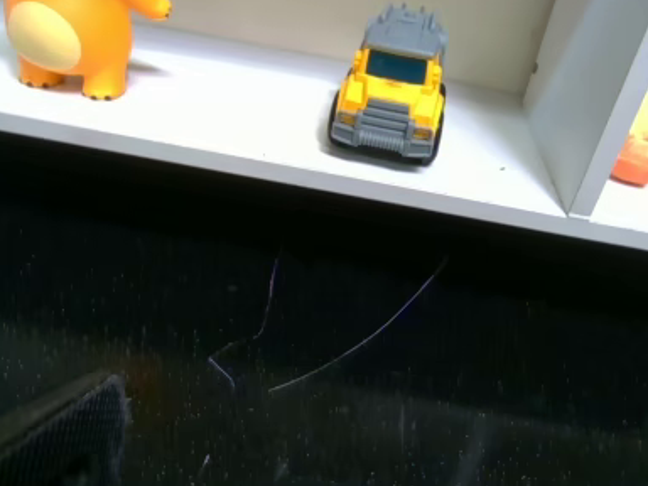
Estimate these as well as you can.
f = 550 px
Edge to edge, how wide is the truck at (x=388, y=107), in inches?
2.0 inches or so.
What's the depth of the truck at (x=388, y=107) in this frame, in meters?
Depth: 0.282 meters.
